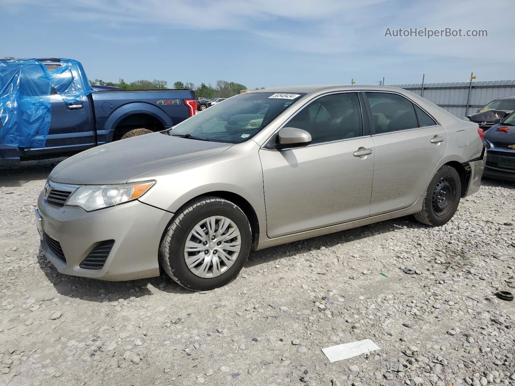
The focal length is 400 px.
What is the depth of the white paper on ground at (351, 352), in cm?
257.6
